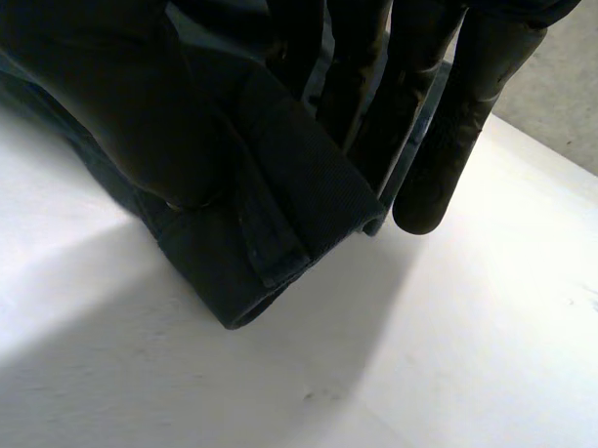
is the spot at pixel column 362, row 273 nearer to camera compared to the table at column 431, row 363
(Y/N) N
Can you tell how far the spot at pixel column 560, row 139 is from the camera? 514 mm
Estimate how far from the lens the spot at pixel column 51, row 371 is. 86 mm
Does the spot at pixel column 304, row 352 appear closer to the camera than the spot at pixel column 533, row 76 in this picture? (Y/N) Y
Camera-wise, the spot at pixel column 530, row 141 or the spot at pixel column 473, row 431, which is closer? the spot at pixel column 473, row 431
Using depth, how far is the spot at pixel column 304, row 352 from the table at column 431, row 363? 49 mm
